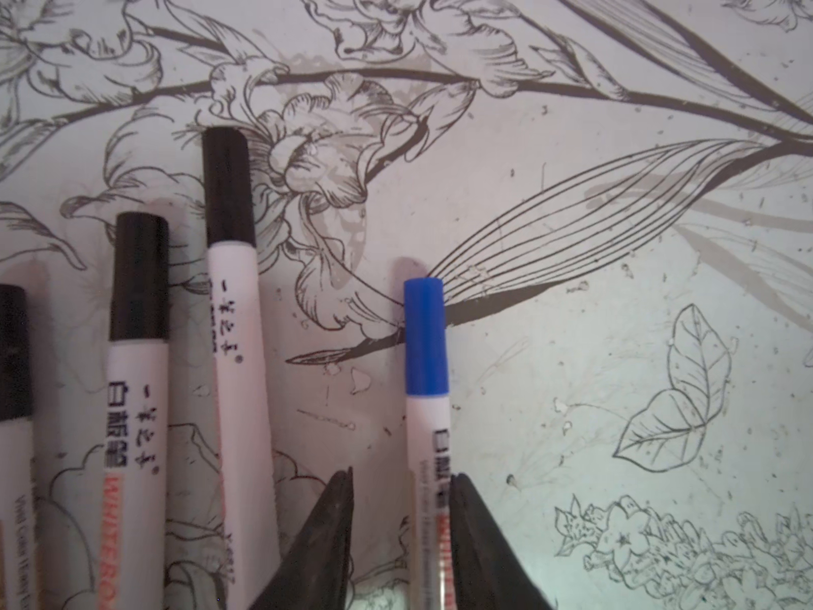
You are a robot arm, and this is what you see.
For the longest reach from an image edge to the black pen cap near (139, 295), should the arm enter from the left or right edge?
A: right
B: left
A: right
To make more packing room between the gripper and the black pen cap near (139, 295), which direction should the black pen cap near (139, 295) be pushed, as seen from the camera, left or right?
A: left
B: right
A: left
